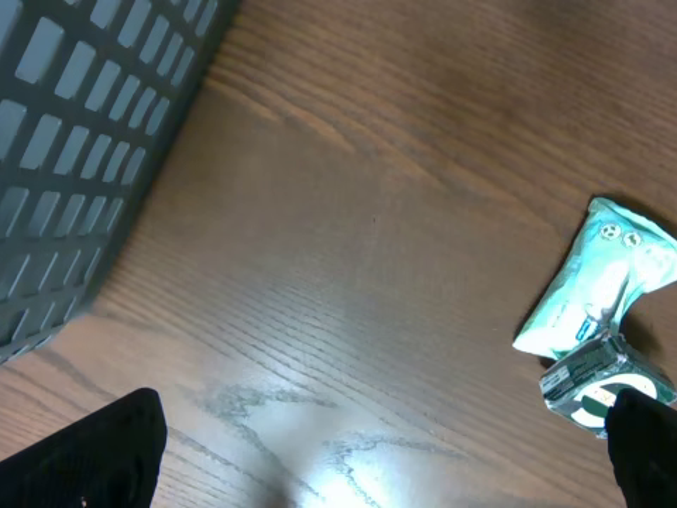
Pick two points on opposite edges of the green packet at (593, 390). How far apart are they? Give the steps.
Real span: about 6.8 cm
Edges: (556, 411), (649, 361)
Span in the image = sqrt((649 - 556)^2 + (411 - 361)^2) = 106 px
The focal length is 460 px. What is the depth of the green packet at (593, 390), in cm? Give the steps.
Depth = focal length * real span / span in the image = 460 * 6.8 / 106 = 29.5 cm
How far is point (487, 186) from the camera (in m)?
0.339
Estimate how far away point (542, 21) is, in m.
0.335
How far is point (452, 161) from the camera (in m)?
0.338
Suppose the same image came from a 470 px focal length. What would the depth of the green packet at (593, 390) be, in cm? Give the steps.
Depth = focal length * real span / span in the image = 470 * 6.8 / 106 = 30.2 cm
